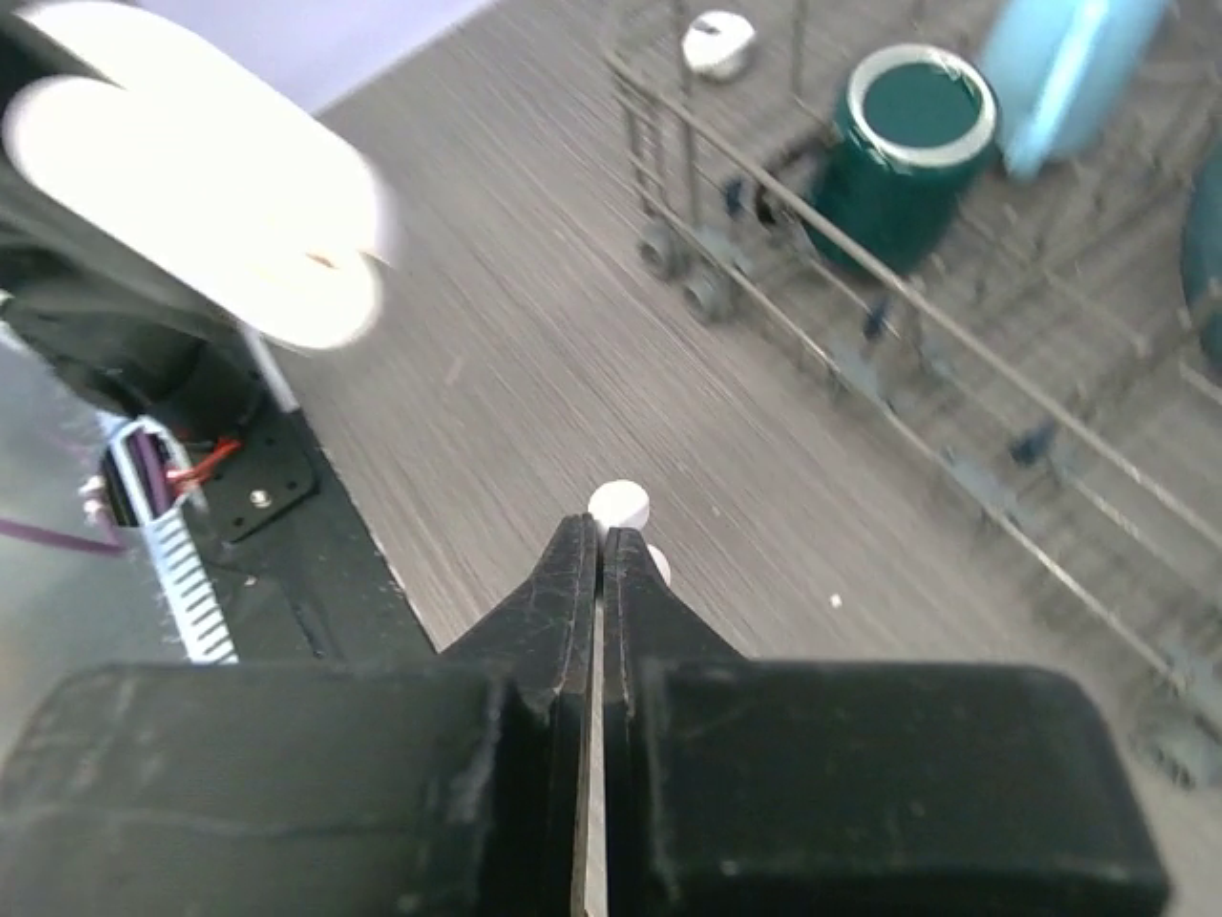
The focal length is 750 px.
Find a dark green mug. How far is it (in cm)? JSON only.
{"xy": [913, 119], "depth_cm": 36.2}
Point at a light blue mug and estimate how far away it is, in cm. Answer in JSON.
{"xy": [1058, 58], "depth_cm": 38.1}
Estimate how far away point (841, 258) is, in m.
0.432
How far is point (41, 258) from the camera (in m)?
0.173
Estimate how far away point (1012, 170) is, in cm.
41.9
